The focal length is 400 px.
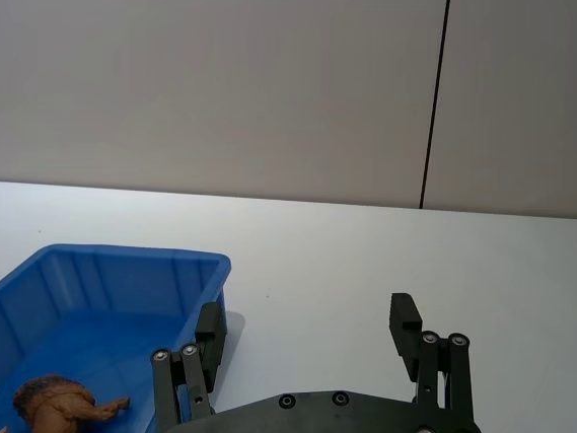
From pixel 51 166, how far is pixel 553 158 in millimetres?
745

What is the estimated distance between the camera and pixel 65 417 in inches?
10.13

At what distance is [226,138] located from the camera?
0.576 m

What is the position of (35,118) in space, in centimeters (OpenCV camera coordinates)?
(-39.3, -15.3, 62.0)

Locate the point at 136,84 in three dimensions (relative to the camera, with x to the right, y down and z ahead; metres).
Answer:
(-0.216, -0.187, 0.564)

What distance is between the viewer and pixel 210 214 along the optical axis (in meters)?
0.562

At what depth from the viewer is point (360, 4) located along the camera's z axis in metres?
0.460

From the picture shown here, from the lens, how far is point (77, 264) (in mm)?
367

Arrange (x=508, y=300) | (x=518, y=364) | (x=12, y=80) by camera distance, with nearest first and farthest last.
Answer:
1. (x=518, y=364)
2. (x=508, y=300)
3. (x=12, y=80)

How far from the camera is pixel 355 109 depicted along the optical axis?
51.8cm

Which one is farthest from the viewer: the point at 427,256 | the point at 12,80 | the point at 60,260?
the point at 12,80

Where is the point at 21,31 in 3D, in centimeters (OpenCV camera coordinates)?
(-37.5, -26.0, 55.7)

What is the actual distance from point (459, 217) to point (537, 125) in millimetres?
146

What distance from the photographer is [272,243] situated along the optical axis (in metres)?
0.493

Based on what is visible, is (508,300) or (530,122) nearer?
(508,300)

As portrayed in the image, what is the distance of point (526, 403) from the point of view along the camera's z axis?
0.299 m

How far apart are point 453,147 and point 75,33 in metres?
0.536

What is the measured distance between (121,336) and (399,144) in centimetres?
39.7

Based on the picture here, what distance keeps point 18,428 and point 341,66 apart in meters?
0.475

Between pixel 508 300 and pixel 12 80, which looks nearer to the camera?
pixel 508 300

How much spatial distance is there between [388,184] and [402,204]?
3.6 centimetres

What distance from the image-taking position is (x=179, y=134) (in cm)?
58.7

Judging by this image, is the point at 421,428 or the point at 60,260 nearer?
the point at 421,428
